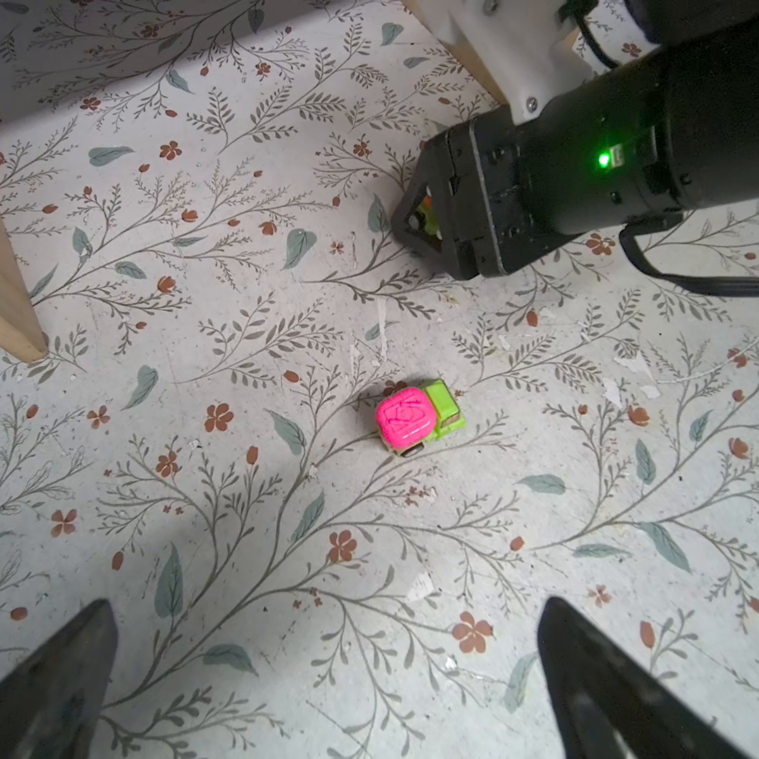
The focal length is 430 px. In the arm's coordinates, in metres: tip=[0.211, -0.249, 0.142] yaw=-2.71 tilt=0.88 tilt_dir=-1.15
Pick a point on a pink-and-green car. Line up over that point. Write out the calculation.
Pink-and-green car: pixel (417, 418)
Where the gripper would land: (319, 600)
Error right in the image ≈ 0.049 m
Error up in the image ≈ 0.078 m
Image right, in the arm's axes = (cos(yaw), sin(yaw)) = (cos(-2.71), sin(-2.71)) = (-0.908, -0.418)
Image up, in the arm's axes = (-sin(yaw), cos(yaw)) = (0.418, -0.908)
Move = error right × image right + error up × image up = 0.049 × (-0.908, -0.418) + 0.078 × (0.418, -0.908) = (-0.012, -0.091) m
Target = tip + move = (0.211, -0.249) + (-0.012, -0.091) = (0.199, -0.340) m
Distance to move = √((-0.012)² + (-0.091)²) = 0.092 m
Lined up already (within 0.02 m)? 0.092 ≥ 0.02, so no
